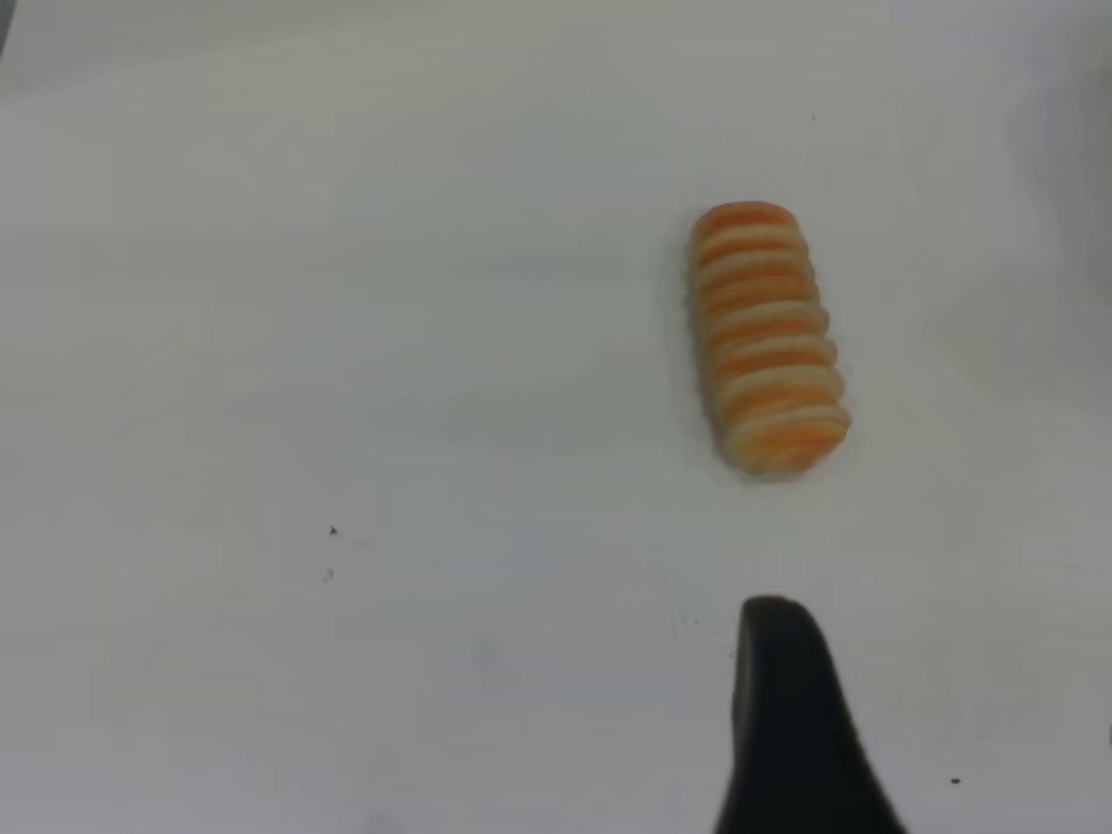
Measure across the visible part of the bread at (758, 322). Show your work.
True size ≈ 14.6 cm
Edge pixels: (735, 204), (789, 475)
Size in pixels = sqrt((789 - 735)^2 + (475 - 204)^2) = 276 px
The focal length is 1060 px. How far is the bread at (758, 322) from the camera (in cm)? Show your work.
Depth = focal length * true size / size in pixels = 1060 * 14.6 / 276 = 56.1 cm
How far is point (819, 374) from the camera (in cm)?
50.8
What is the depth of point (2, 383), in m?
0.53
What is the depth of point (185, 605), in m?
0.49
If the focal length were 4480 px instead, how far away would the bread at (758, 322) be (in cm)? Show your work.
Depth = focal length * true size / size in pixels = 4480 * 14.6 / 276 = 237.0 cm
